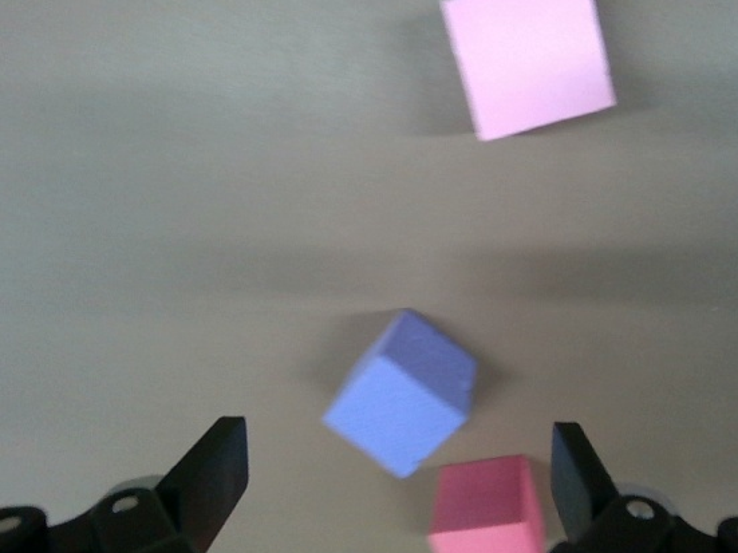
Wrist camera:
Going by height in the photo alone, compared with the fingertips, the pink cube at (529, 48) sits higher.
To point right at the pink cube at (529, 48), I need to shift 2.0 inches to the right and 5.6 inches up.
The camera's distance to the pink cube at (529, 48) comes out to 8.6 inches.
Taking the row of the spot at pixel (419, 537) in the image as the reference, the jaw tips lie above it.
